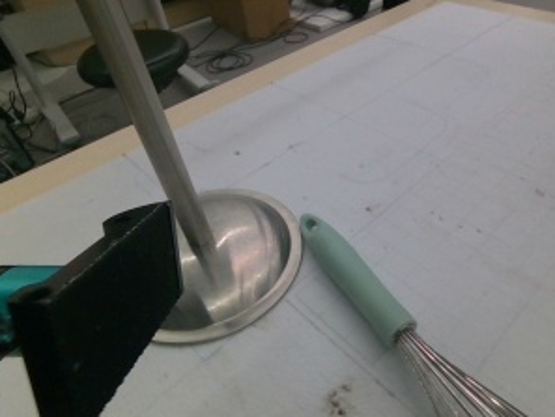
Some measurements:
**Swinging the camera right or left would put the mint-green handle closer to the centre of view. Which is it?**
Right.

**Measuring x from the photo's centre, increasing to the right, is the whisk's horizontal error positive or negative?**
Positive.

